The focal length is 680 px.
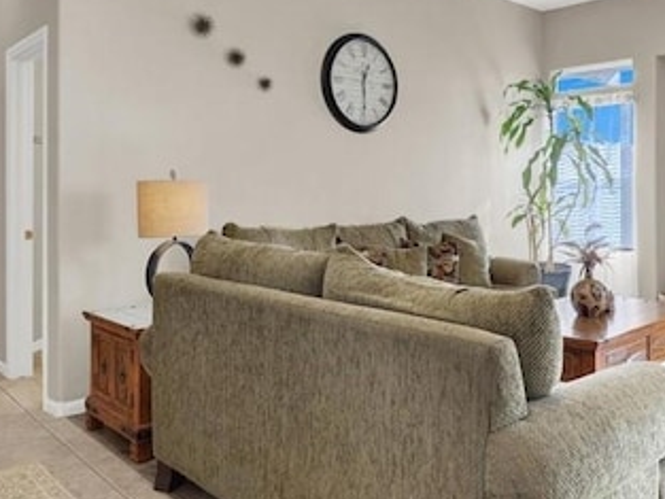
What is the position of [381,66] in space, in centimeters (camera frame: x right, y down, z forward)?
(38, -140, 507)

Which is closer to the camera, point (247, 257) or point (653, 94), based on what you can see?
point (247, 257)

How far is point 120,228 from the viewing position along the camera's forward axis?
12.8 ft

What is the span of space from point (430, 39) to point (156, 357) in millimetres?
3631

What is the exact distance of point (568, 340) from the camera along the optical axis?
314cm

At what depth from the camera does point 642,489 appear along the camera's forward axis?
2010 millimetres

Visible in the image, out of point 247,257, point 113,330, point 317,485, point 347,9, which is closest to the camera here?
point 317,485

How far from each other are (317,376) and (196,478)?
0.94m

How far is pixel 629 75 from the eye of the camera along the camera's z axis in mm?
5781

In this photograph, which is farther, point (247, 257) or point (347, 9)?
point (347, 9)

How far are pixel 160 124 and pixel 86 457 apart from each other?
70.3 inches

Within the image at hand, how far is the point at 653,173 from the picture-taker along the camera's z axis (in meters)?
5.63

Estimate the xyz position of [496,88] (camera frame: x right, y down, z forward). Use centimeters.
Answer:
(151, -148, 599)

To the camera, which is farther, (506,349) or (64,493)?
(64,493)

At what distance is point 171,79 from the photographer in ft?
13.2

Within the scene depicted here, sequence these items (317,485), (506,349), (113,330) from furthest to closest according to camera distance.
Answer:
(113,330) → (317,485) → (506,349)

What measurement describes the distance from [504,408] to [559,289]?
4438 millimetres

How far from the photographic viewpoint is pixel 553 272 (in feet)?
18.7

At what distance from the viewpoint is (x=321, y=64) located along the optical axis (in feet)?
15.5

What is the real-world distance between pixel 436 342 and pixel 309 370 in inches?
20.6

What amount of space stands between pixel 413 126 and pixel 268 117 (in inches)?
54.4

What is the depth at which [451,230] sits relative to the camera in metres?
5.19

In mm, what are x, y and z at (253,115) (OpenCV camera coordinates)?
(-490, -869, 4394)
